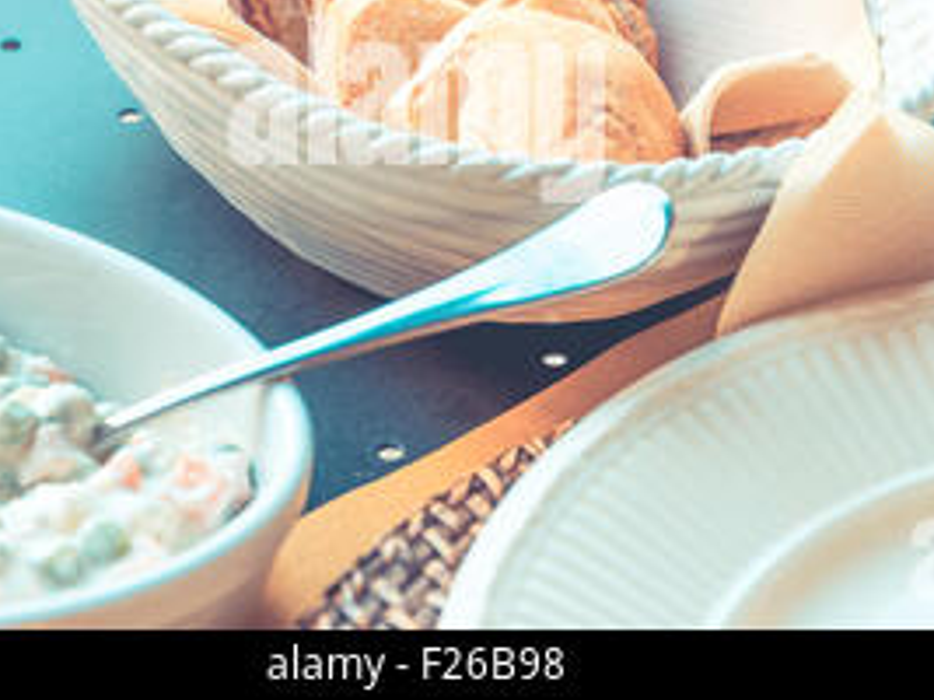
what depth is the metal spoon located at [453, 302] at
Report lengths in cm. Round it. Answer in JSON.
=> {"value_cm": 59}
